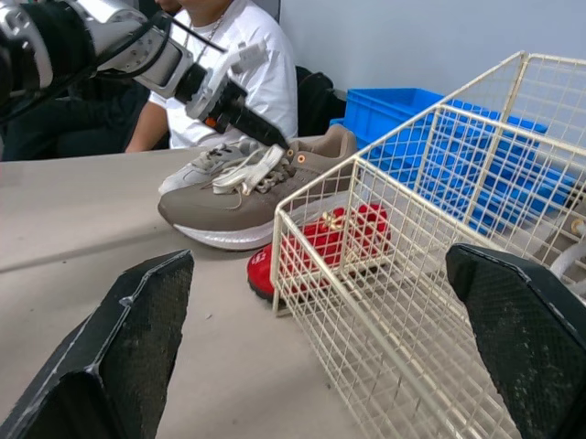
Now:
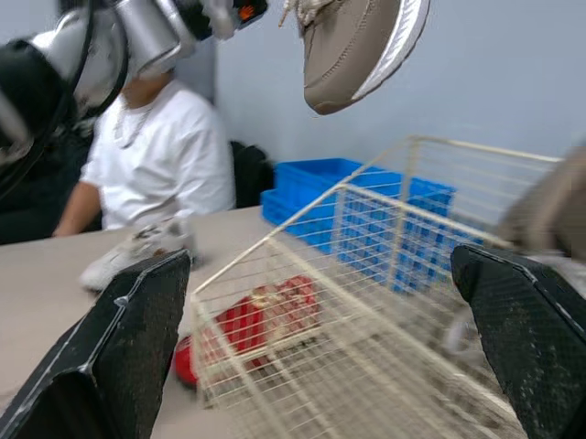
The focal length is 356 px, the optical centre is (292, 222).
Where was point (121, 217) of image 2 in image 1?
[186, 139]
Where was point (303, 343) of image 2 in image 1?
[375, 268]
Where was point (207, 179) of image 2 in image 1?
[272, 104]
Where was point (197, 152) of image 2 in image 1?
[263, 74]
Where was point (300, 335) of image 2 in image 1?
[373, 260]
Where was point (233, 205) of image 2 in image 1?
[296, 134]
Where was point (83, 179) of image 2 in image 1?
[151, 101]
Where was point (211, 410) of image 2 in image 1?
[282, 319]
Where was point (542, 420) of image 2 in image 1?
on the gripper
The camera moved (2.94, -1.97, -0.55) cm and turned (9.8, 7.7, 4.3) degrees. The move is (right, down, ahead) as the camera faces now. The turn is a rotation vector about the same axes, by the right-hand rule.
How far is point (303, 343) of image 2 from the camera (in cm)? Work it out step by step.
Same point in image 1: (375, 268)
Lens distortion: small
With the camera's turn undone = (375, 268) rotated by (-9.8, -7.7, -4.3) degrees = (333, 325)
Parallax in x = 333 − 303 = 30 px
Pixels from centre = 333 − 292 = 41 px
Depth = (focal length × move right − pixels from centre × move ahead) / parallax = (356 × 2.94 − 41 × (-0.55)) / 30 = (1046.64 − (-22.55)) / 30 = 1069.19 / 30 = 35.6 cm
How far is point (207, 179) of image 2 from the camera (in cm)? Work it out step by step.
Same point in image 1: (272, 104)
Lens distortion: small
With the camera's turn undone = (272, 104) rotated by (-9.8, -7.7, -4.3) degrees = (219, 171)
Parallax in x = 219 − 207 = 12 px
Pixels from centre = 219 − 292 = -73 px
Depth = (focal length × move right − pixels from centre × move ahead) / parallax = (356 × 2.94 − (-73) × (-0.55)) / 12 = (1046.64 − 40.15) / 12 = 1006.49 / 12 = 83.9 cm
